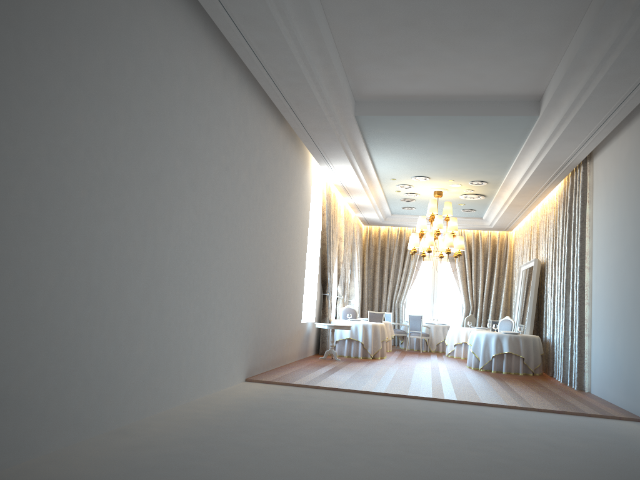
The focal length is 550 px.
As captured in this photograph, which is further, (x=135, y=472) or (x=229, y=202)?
(x=229, y=202)

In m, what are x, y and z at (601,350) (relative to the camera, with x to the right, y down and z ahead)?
(4.58, 1.79, 9.01)

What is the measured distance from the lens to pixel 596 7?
18.7ft

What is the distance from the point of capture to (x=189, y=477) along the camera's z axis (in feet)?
11.9

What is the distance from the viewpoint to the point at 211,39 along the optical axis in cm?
640

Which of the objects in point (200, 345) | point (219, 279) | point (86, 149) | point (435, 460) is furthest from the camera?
point (219, 279)

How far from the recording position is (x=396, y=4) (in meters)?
6.23

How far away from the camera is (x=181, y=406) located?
5.97 m

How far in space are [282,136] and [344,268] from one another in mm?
6908

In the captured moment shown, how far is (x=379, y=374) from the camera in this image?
395 inches

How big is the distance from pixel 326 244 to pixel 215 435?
338 inches

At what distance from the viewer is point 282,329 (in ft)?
33.1

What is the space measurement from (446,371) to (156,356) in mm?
7398

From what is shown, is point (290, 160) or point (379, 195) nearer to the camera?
point (290, 160)

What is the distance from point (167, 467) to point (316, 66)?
5190 mm

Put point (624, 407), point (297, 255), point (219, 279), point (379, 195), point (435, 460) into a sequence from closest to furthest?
point (435, 460) < point (219, 279) < point (624, 407) < point (297, 255) < point (379, 195)

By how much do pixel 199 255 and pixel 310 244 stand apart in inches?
274

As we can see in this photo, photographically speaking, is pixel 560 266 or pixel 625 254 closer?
pixel 625 254

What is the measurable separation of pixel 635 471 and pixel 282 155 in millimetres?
6816

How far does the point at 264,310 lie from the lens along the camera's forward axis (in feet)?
29.3

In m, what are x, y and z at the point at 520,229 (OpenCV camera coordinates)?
(6.20, -0.32, 17.11)

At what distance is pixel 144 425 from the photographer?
4972 mm

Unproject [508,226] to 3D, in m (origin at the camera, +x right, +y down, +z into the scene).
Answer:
(5.95, -0.42, 17.50)
